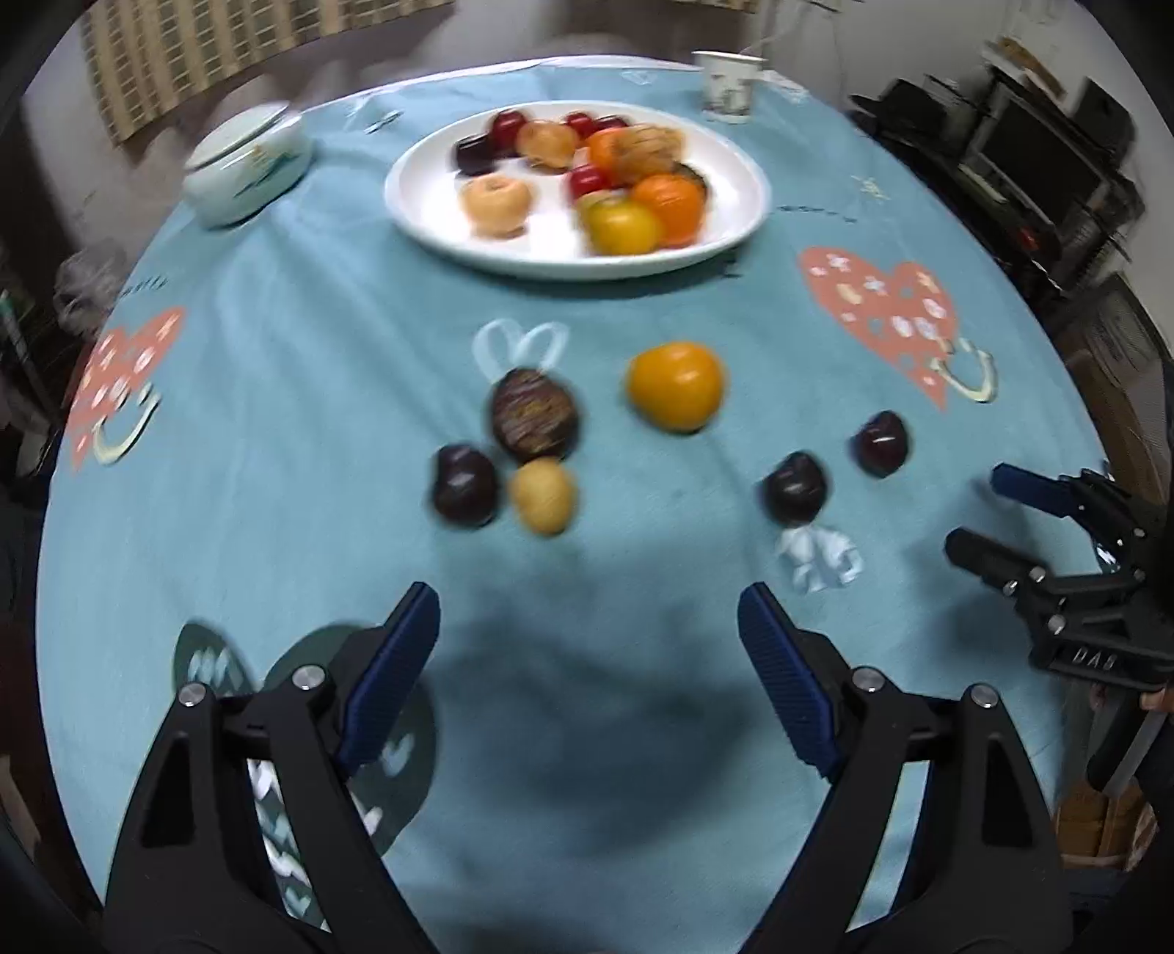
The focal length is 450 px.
(1) If someone blew on the teal cloth at column 294, row 412 from the side facing away from the middle of the photo, which way would it drift in the image, right or left?
Solution: right
(2) Is the claim 'the teal cloth at column 294, row 412 is not on the left side of the photo' correct?
Solution: no
